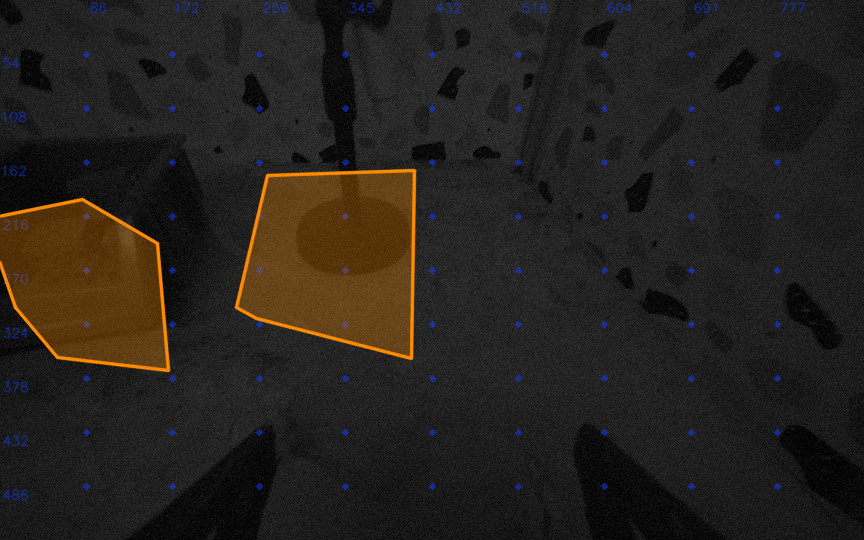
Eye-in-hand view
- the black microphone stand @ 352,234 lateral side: left
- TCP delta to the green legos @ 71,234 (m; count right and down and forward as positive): -0.27, 0.00, 0.16
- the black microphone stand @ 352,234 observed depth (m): 0.29
